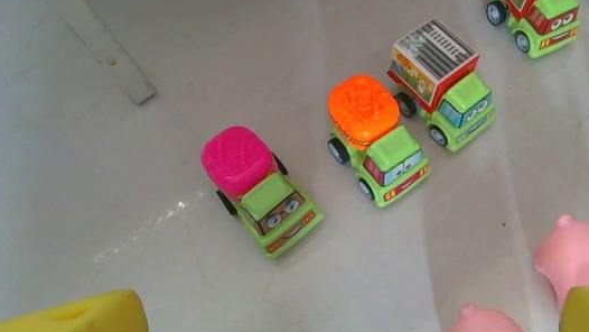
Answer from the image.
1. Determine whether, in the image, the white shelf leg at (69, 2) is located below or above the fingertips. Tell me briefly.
The white shelf leg at (69, 2) appears above the fingertips in the image.
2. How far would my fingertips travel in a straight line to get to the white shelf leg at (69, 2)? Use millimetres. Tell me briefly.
From the end effector fingertips to the white shelf leg at (69, 2) it is 161 millimetres.
